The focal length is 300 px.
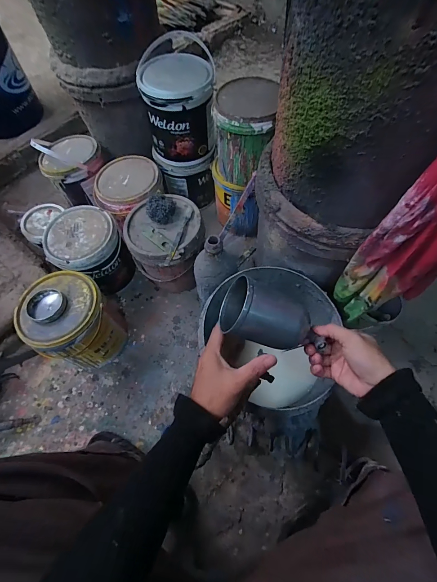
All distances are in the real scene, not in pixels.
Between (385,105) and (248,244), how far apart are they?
0.638 meters

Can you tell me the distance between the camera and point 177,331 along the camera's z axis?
813 millimetres

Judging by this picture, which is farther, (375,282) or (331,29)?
(375,282)

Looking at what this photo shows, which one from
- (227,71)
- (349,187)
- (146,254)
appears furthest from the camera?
(227,71)

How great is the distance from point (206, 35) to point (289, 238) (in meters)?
1.457

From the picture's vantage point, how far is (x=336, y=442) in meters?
0.655

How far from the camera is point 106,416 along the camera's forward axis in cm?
72.5

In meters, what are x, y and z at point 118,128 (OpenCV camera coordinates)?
(-0.293, -0.475, 0.866)

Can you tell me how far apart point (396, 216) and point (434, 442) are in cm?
24.7

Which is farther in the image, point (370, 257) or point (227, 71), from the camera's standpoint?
point (227, 71)

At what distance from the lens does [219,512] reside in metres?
0.639

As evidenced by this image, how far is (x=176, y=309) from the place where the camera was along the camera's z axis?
84.5cm

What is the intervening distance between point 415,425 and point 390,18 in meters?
0.377

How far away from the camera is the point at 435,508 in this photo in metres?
0.279

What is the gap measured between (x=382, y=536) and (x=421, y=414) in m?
0.151

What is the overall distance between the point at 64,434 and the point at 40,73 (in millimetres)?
1652

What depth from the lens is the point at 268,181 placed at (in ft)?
1.704

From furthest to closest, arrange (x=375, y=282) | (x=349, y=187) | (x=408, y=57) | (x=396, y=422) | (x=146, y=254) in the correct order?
(x=146, y=254), (x=375, y=282), (x=349, y=187), (x=396, y=422), (x=408, y=57)

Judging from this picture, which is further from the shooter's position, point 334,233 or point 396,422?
point 334,233

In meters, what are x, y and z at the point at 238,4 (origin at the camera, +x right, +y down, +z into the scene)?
(0.104, -1.490, 1.542)

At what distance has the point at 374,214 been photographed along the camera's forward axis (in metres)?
0.432

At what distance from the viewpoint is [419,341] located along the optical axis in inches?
29.86

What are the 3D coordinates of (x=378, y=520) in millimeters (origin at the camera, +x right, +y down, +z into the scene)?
(188, 269, 347)
